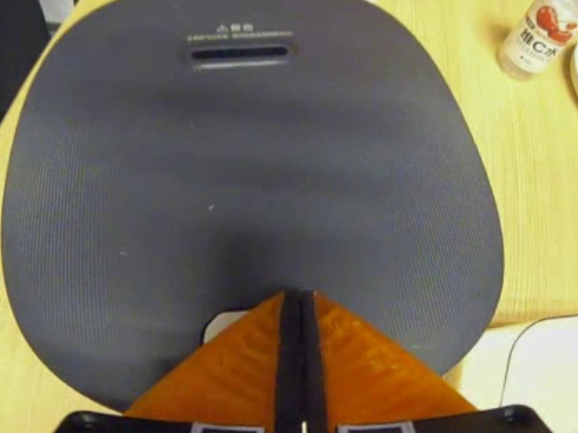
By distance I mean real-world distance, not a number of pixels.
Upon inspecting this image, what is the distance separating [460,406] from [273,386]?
1.78 inches

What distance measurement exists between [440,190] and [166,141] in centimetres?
14.1

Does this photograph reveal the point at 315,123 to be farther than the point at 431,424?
Yes

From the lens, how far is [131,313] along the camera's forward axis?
181mm

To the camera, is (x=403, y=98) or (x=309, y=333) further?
(x=403, y=98)

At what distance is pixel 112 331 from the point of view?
0.582 feet

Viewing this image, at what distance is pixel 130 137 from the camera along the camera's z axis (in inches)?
8.10

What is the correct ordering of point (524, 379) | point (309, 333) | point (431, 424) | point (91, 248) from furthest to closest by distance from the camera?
1. point (524, 379)
2. point (91, 248)
3. point (309, 333)
4. point (431, 424)

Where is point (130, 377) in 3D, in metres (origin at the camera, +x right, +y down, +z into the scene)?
(-0.066, 0.082, 0.171)

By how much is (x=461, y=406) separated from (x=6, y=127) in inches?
19.64

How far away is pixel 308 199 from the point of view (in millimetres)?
206

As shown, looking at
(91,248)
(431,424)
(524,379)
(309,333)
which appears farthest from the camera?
(524,379)

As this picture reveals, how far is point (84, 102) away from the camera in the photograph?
0.682ft

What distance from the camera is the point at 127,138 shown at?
0.205 m

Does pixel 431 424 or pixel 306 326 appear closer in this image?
pixel 431 424

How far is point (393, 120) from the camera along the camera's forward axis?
0.226 meters

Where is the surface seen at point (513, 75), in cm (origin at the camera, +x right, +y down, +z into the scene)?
(29.4, -19.2, 49.0)

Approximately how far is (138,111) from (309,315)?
0.469 ft

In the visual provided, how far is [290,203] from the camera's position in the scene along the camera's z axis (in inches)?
8.05

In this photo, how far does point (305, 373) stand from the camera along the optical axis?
0.112 metres

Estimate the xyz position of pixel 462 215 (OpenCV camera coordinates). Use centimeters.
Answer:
(8.8, 0.3, 21.5)

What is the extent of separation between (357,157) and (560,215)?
0.350 m

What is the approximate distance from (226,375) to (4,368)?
1.146ft
